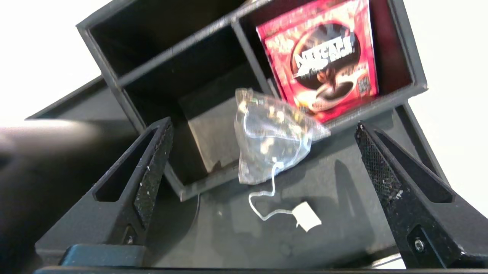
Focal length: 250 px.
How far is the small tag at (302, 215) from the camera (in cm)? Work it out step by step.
Actual size ≈ 2.2 cm
Edge pixels: (296, 206), (311, 227)
Size in the image = sqrt((311 - 296)^2 + (227 - 206)^2) = 26 px
Depth = focal length * actual size / size in the image = 250 * 2.2 / 26 = 21.2 cm
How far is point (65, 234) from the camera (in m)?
0.062
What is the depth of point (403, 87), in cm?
15.0
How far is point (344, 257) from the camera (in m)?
0.211
